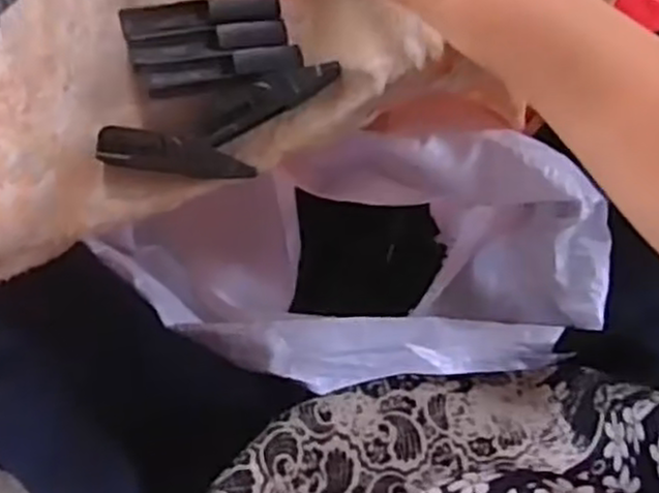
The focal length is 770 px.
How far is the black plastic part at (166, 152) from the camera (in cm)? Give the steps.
Opposite edges: (96, 146), (257, 170)
Actual size: about 7.0 cm
Apparent size = sqrt((257 - 96)^2 + (170 - 146)^2) = 163 px
Depth = focal length * actual size / apparent size = 770 * 7.0 / 163 = 33.1 cm
